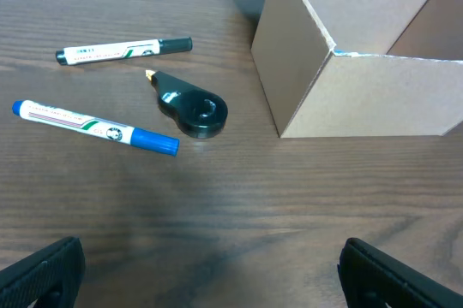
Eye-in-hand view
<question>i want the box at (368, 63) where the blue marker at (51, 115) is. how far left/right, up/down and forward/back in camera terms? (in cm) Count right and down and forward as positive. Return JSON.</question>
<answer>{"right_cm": -24.0, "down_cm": 3.2, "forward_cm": 3.1}</answer>
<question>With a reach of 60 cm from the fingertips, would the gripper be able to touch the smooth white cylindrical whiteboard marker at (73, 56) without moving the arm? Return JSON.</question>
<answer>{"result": true}</answer>
